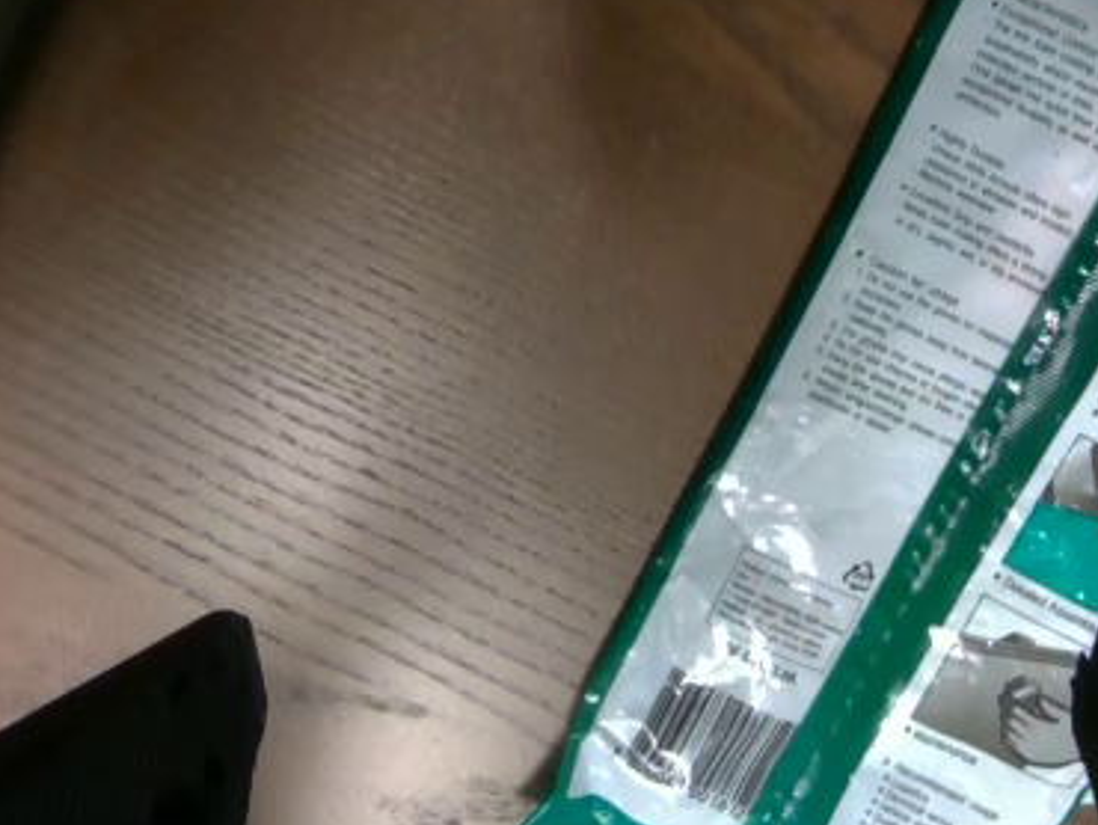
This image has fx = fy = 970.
How wide must the gripper open to fit around the printed barcode seen at x=710, y=743? Report lengths in millimetres. Leave out the unit. -> 36
What's the z-distance of the printed barcode seen at x=710, y=743 from the camera? Report lengths in millimetres. Leave out the unit. -> 251
